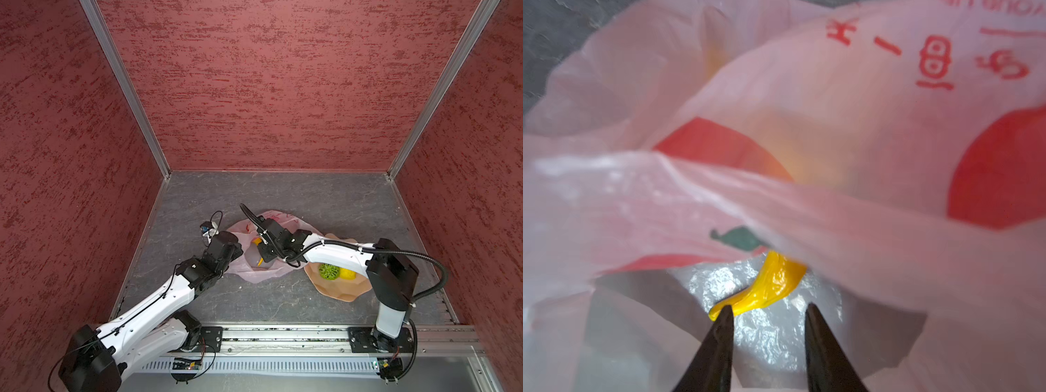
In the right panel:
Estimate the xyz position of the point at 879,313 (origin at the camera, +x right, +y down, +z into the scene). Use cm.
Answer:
(6.2, 7.3, 16.5)

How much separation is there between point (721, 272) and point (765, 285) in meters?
0.035

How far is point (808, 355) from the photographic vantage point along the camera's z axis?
92mm

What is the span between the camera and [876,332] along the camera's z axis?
6.45 inches

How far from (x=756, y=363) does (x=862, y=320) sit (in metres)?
0.077

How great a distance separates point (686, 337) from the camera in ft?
0.530

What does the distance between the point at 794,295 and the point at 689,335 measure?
7.8 centimetres

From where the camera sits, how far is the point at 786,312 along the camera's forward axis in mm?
165

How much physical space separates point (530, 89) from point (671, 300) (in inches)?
8.32

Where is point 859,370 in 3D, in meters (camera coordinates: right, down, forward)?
(0.048, 0.106, 0.162)

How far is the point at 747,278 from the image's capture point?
165 mm

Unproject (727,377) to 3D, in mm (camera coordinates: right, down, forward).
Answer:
(-21, 60, 84)

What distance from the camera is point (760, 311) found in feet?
0.541

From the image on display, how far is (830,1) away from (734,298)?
0.223m

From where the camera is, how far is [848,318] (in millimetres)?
165

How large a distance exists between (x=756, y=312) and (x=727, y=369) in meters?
0.085

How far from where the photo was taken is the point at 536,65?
0.186 meters

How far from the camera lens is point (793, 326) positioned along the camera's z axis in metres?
0.164
